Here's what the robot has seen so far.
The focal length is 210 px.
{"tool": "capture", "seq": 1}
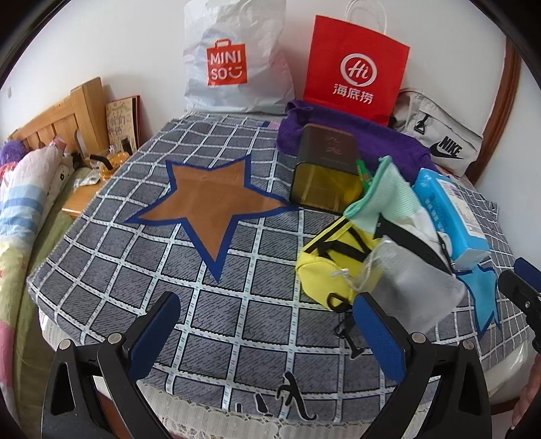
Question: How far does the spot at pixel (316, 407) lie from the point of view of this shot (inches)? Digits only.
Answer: 4.5

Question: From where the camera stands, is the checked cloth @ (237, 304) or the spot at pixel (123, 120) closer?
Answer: checked cloth @ (237, 304)

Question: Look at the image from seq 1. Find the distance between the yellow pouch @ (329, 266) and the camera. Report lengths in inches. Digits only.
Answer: 6.3

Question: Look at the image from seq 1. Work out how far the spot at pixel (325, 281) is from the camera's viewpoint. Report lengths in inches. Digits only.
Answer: 6.3

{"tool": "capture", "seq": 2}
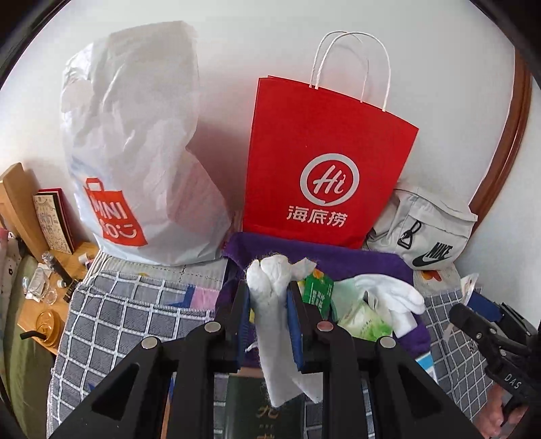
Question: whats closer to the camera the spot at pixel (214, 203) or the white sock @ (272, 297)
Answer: white sock @ (272, 297)

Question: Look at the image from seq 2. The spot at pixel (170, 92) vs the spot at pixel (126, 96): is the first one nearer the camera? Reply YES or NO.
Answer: NO

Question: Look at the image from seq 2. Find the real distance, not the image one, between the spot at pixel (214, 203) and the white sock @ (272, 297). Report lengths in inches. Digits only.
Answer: 8.2

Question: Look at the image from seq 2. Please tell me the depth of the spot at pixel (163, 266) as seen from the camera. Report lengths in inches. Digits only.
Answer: 12.0

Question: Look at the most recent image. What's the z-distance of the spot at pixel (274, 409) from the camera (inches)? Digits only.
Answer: 5.8

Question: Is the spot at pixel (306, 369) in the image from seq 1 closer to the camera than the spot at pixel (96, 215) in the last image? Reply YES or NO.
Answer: YES

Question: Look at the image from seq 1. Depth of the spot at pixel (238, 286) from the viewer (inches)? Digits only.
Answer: 6.9

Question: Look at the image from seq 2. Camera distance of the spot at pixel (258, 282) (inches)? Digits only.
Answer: 4.4

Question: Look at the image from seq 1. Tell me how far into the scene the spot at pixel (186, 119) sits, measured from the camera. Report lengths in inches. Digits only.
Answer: 14.6

